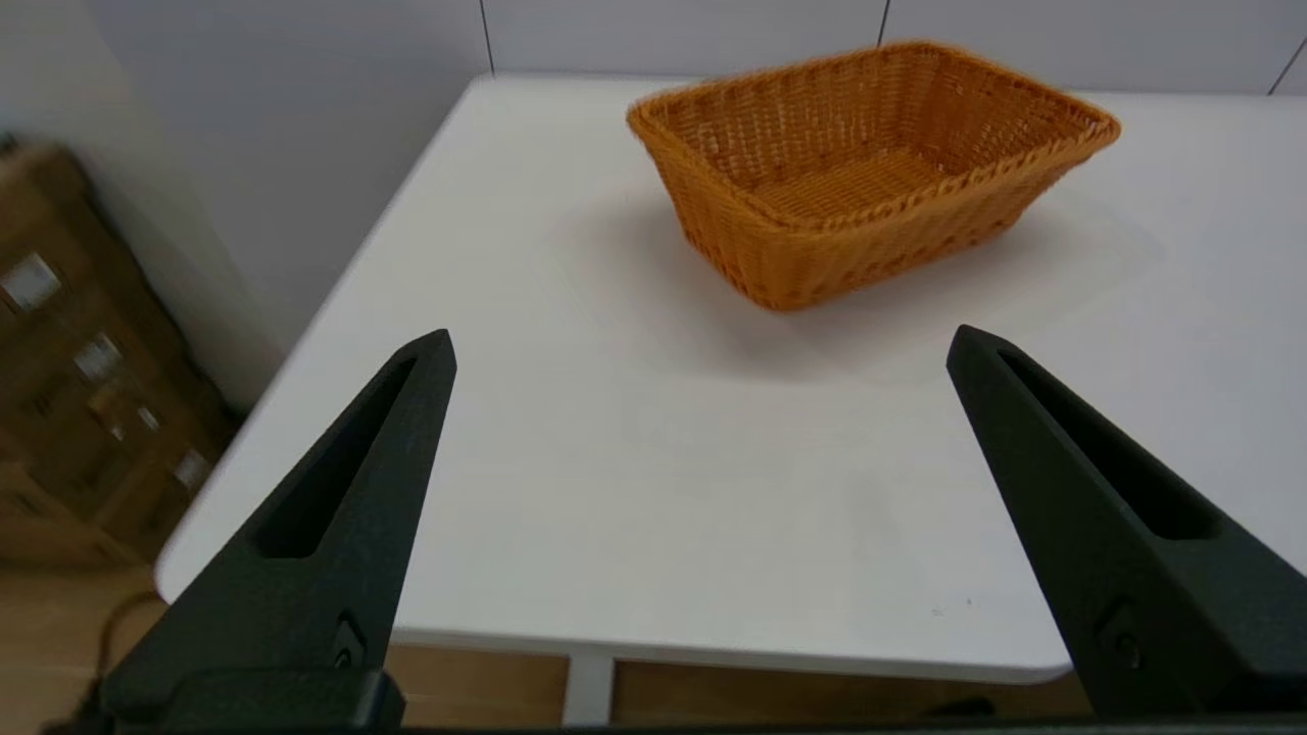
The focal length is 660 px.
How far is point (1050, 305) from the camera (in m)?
0.438
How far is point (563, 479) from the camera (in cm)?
33.5
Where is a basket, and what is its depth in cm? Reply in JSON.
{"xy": [855, 161], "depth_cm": 56.3}
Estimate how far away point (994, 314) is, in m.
0.431
